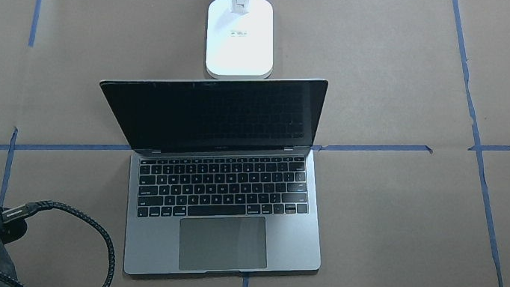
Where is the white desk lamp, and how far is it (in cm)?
(239, 28), 96.1 cm
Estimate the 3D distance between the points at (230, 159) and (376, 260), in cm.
29.1
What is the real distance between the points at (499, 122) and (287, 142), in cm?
38.0
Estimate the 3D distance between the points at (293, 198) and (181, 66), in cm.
32.7
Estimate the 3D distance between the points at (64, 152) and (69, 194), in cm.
7.9
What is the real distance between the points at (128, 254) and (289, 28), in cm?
51.5
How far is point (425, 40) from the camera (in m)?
0.977
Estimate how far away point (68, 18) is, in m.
0.987
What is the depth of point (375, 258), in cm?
82.9
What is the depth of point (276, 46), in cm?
96.8
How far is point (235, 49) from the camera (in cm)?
93.7
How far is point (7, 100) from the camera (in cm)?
92.9
